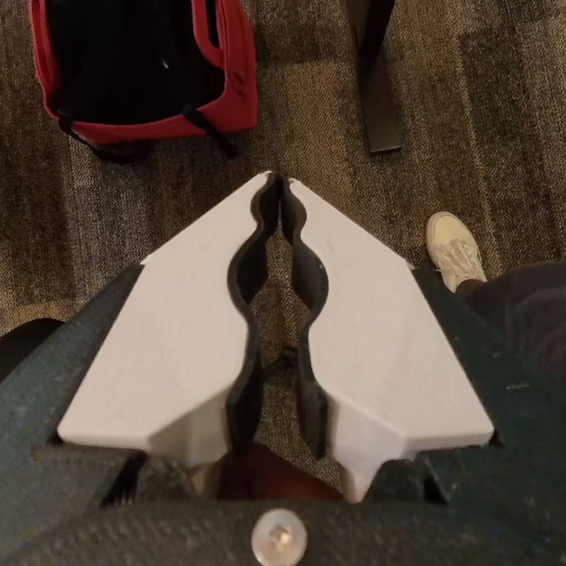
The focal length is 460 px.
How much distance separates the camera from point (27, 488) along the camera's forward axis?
6.2cm

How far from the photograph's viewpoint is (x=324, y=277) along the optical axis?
0.10 metres

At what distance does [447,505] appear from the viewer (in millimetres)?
61

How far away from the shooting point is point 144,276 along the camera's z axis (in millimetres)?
94

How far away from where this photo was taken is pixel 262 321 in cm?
112.0

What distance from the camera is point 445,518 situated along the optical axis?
0.183 ft

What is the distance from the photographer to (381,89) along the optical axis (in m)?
1.04

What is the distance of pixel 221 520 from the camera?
5.5 cm

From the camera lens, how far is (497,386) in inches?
2.90
